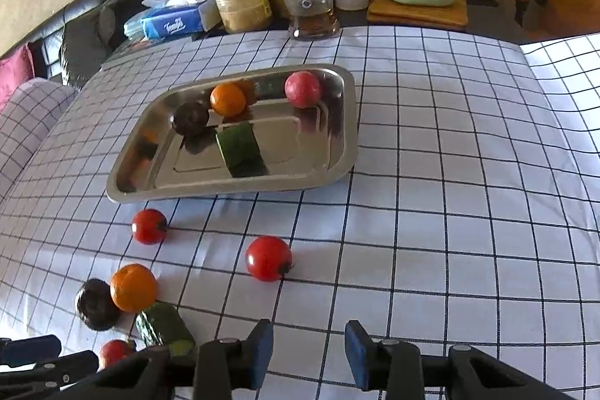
Estimate the red tomato at (269, 257)'s real width, not how big it looks in the image. Report lengths in cm. Roughly is fine.
Answer: 3 centimeters.
Farther one, the steel tray or the red tomato at (269, 257)?
Answer: The steel tray.
